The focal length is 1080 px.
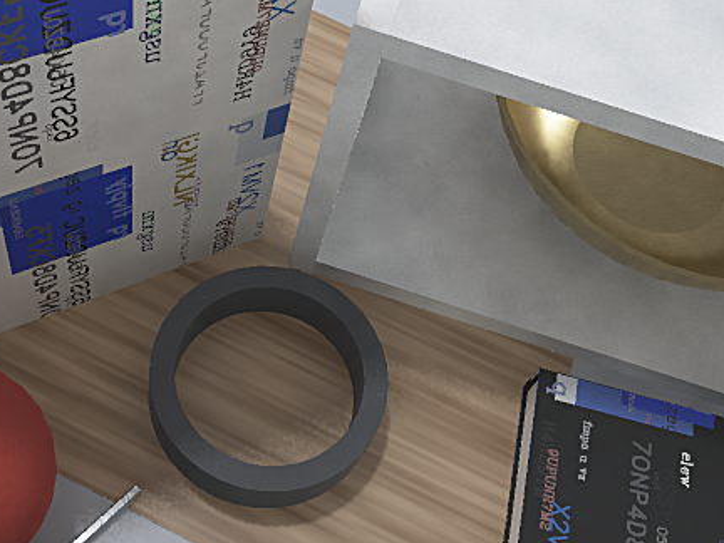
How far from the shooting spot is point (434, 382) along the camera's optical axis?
0.468m

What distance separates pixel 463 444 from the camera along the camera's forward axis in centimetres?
45.8

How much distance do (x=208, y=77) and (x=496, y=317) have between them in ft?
0.601

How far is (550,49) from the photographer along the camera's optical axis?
0.347 metres

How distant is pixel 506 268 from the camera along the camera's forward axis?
487 mm

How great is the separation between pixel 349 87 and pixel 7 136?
11.3 cm

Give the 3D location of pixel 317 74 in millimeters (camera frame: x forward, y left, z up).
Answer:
(532, 22, 98)

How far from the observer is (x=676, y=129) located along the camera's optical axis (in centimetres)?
34.3

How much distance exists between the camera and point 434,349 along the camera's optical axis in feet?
1.559

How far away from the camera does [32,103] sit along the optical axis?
32.0 centimetres

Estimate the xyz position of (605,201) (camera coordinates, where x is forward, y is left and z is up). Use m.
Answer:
(0.509, -0.113, 0.032)

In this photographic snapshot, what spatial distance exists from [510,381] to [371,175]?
0.112 meters

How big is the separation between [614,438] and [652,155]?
152 mm

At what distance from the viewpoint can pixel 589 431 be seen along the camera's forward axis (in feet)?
1.465

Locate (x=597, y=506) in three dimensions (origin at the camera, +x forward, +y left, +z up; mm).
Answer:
(432, -92, -92)

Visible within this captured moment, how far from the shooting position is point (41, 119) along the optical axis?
32.9 centimetres
